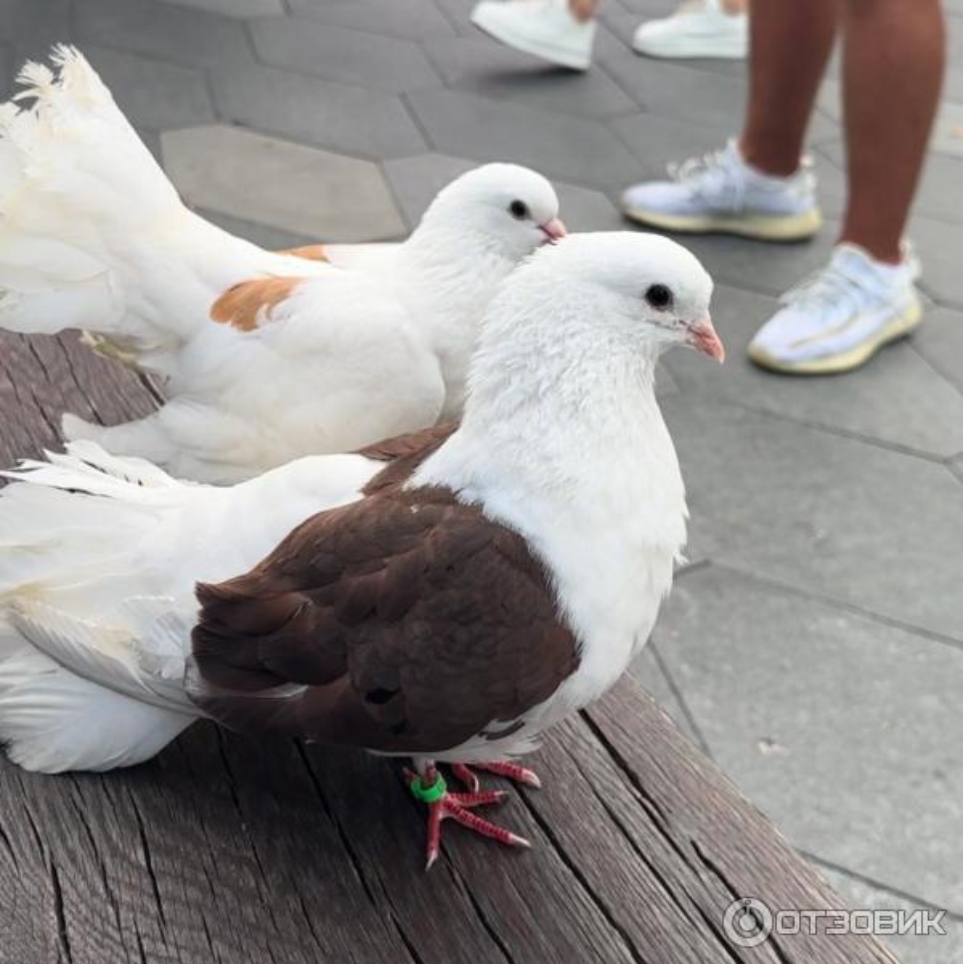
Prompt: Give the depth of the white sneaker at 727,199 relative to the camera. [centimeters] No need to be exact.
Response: About 216 cm

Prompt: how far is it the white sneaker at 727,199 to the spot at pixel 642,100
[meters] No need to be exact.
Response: About 0.45 m

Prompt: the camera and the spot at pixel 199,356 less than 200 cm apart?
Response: Yep

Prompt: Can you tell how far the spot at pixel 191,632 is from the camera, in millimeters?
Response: About 1093 mm

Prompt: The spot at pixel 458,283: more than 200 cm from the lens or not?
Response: Nope

